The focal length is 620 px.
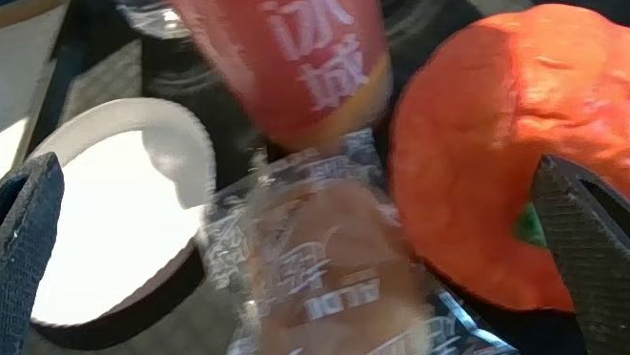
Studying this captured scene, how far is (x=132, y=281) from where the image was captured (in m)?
0.24

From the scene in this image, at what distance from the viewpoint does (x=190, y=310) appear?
22.9 centimetres

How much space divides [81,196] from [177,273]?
71 mm

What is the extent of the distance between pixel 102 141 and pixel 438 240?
0.610 feet

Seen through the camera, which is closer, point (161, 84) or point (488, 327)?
point (488, 327)

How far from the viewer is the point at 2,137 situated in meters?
0.33

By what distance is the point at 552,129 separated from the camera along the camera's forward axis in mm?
147

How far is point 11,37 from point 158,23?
0.437 feet

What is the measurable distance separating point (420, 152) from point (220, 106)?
0.466 ft

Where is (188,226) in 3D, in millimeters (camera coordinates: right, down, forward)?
(-52, 20, 245)

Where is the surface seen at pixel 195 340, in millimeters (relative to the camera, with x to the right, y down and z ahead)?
(-44, 60, 221)

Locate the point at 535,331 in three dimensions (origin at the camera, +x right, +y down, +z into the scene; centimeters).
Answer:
(6.6, 4.7, 19.3)

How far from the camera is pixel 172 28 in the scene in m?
0.32

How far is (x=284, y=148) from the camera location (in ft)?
0.85

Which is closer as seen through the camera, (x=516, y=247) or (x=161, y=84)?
(x=516, y=247)

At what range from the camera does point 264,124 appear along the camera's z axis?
0.24m

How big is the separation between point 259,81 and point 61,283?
0.12 meters

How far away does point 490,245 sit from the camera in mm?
164

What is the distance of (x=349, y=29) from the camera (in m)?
0.21

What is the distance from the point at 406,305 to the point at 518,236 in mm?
40

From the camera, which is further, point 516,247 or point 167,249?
point 167,249
